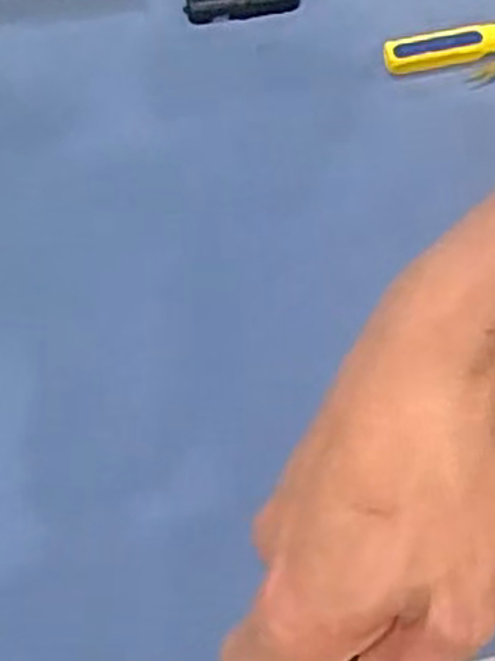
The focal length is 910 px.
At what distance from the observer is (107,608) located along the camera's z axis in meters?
0.528

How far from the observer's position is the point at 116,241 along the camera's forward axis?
0.667 meters

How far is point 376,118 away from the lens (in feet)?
2.412

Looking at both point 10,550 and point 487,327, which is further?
point 10,550

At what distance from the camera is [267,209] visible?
2.216ft

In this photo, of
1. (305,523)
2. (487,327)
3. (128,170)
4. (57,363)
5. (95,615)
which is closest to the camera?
(487,327)

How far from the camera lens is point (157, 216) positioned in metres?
0.675

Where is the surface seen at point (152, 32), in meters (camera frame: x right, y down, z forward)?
(-0.089, -0.281, 0.849)

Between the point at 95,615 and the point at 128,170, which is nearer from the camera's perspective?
the point at 95,615

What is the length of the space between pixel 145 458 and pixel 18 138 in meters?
0.345

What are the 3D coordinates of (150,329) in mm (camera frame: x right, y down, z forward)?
(-65, -2, 628)

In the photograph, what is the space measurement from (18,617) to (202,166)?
1.146 ft

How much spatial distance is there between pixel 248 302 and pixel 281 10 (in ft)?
1.172

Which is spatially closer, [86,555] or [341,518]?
[341,518]

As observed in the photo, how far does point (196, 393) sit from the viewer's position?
59.9cm

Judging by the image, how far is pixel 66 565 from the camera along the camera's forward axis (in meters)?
0.548

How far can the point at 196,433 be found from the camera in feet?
1.907

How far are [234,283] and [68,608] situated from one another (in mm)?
235

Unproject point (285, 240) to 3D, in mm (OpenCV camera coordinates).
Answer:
(28, -66, 661)

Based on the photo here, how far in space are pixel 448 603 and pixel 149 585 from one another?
0.324m

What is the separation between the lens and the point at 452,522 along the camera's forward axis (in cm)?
22.7

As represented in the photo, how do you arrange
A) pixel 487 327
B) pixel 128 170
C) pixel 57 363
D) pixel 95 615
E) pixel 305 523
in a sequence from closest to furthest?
pixel 487 327 < pixel 305 523 < pixel 95 615 < pixel 57 363 < pixel 128 170

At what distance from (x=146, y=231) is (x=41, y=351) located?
0.112 metres
